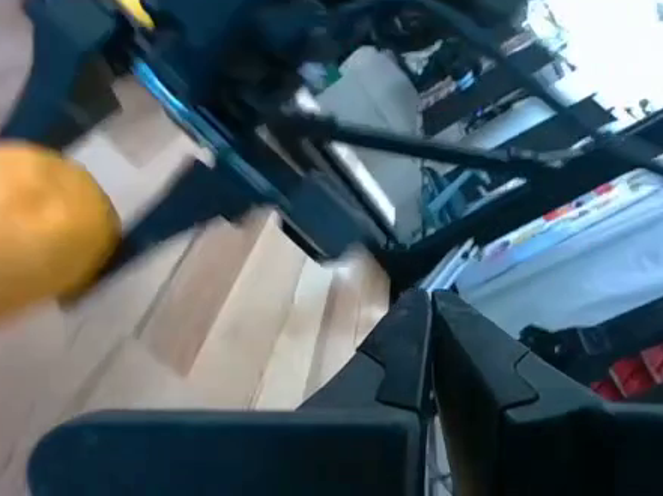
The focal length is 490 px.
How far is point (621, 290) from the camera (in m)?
2.493
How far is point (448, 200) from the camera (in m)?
2.704
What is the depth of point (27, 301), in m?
0.153
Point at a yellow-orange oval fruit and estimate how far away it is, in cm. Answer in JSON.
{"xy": [14, 230], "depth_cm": 14.3}
